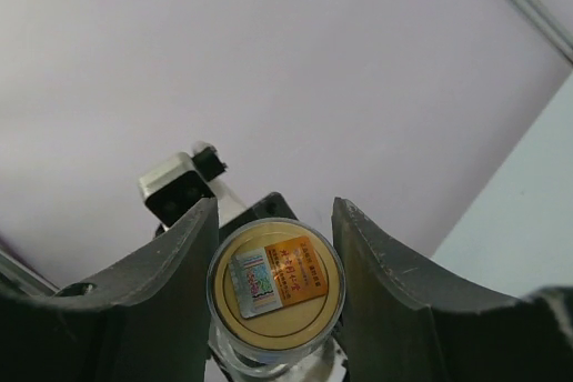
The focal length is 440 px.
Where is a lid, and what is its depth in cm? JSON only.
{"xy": [303, 318], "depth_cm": 11.0}
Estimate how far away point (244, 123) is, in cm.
83.4
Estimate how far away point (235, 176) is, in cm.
83.7
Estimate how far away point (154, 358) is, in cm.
7.3
